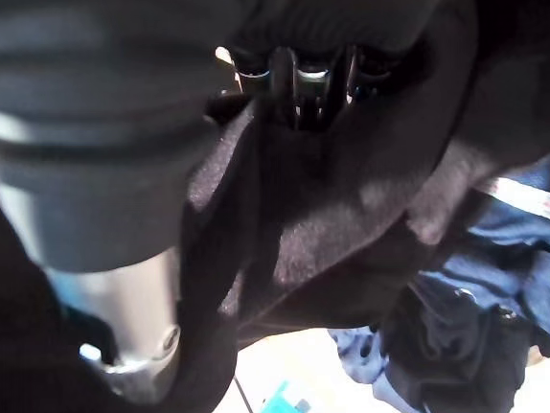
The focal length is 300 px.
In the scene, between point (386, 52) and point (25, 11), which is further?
point (386, 52)

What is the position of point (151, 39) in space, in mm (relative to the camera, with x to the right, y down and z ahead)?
(-17, -23, 43)

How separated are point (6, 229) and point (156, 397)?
0.057m

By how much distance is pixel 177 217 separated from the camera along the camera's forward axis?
0.200ft

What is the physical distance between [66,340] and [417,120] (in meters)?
0.104

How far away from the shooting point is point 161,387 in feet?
0.254

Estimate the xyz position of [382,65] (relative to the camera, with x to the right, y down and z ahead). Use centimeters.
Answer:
(2.8, -3.7, 8.2)

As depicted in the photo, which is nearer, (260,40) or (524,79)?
(260,40)

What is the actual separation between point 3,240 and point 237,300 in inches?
2.37

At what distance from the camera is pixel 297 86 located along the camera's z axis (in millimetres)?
85

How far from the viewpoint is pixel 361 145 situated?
0.280 feet

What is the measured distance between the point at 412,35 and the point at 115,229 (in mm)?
76

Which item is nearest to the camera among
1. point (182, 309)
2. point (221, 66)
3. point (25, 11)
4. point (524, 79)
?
point (25, 11)

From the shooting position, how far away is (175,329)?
72 mm

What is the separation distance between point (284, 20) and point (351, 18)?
1.4 centimetres

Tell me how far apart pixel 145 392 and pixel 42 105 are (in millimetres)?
70

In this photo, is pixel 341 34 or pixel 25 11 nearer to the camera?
pixel 25 11

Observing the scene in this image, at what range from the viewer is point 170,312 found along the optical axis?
6.8cm

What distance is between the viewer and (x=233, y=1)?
5.0 centimetres

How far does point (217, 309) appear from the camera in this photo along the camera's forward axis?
0.084 meters

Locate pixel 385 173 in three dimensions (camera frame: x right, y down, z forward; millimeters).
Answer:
(30, -9, 85)

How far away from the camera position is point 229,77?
60mm

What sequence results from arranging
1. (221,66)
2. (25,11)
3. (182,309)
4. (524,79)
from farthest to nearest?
(524,79)
(182,309)
(221,66)
(25,11)
